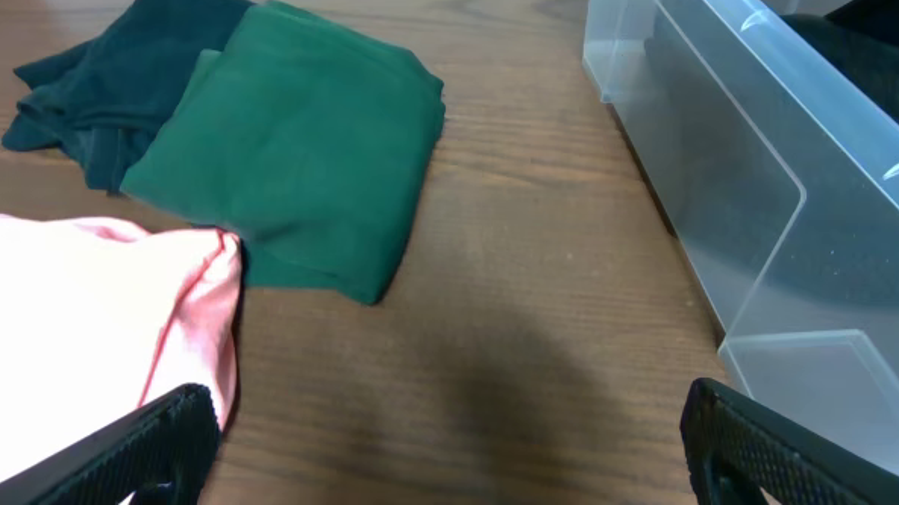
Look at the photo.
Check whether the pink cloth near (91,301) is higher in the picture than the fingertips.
Yes.
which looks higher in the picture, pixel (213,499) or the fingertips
The fingertips are higher in the picture.
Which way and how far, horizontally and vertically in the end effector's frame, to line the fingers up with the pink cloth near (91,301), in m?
You'd move 0.142 m left and 0.041 m down.
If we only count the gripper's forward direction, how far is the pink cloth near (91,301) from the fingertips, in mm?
About 97 mm.
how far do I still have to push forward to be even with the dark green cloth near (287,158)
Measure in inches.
6.2 in in the pointing direction.
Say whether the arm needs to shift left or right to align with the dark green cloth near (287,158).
Should be left.
